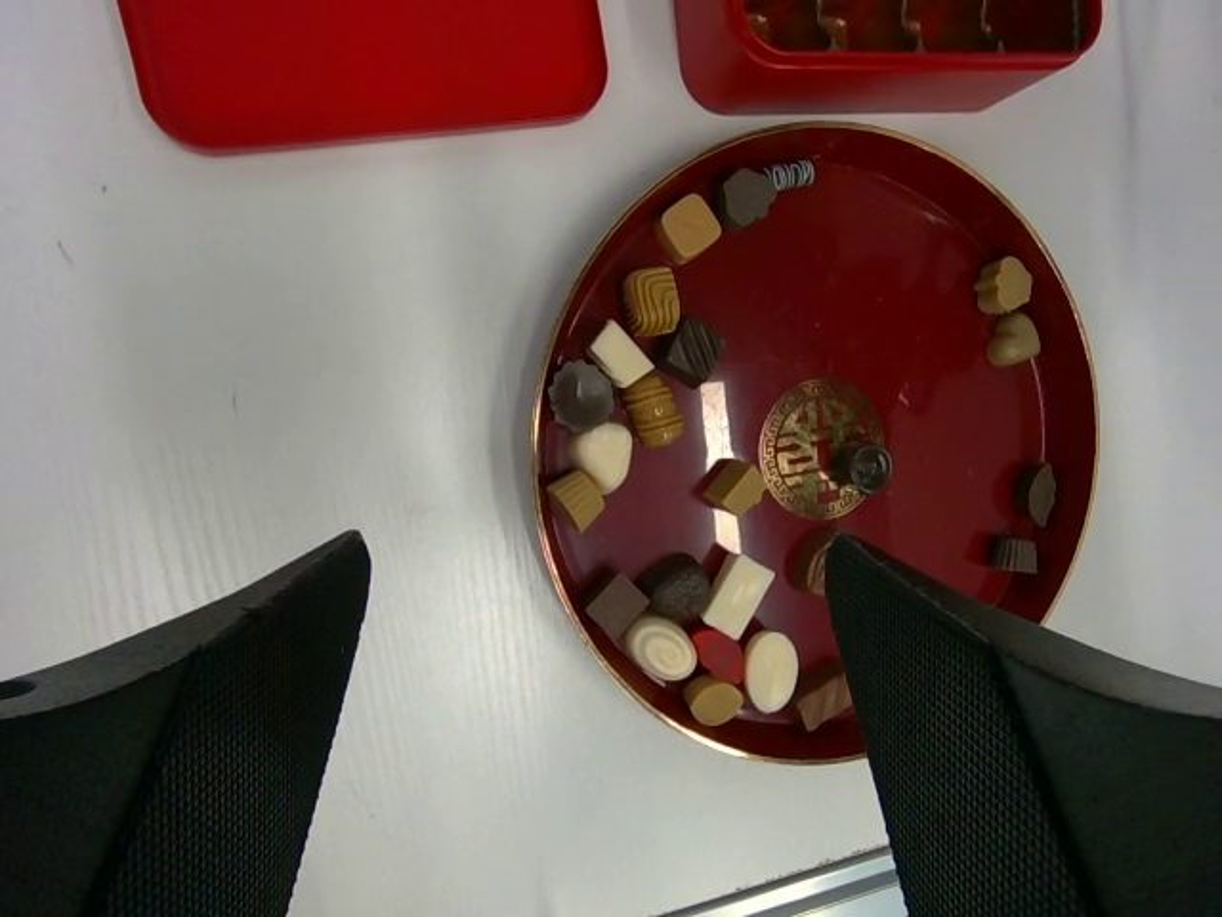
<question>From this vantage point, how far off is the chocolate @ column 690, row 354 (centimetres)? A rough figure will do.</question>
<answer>The chocolate @ column 690, row 354 sits about 34 centimetres away.</answer>
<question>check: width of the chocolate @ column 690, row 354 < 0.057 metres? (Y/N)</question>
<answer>Y</answer>
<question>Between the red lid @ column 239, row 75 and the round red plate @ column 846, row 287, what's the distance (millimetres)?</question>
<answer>They're about 283 millimetres apart.</answer>
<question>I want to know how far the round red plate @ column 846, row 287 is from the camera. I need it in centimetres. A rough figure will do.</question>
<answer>The round red plate @ column 846, row 287 sits about 37 centimetres away.</answer>
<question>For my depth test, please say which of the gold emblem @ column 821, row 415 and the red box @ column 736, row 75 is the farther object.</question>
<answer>The gold emblem is the farther one.</answer>
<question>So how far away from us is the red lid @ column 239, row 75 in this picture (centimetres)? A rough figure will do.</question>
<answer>Estimated at 29 centimetres.</answer>
